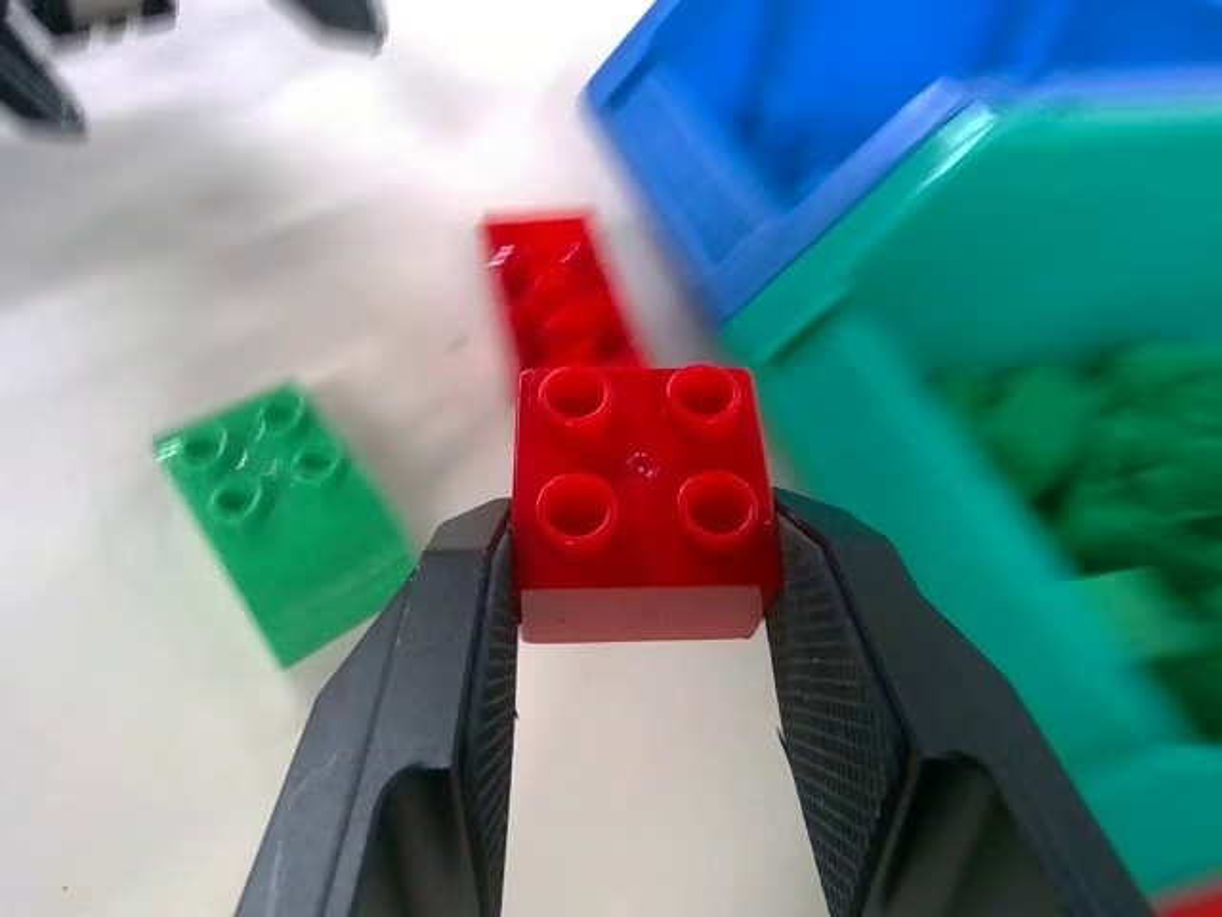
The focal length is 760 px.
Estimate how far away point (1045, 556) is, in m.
0.118
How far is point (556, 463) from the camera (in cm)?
9.4
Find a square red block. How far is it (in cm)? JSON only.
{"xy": [642, 499], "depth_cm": 9.2}
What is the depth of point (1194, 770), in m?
0.092
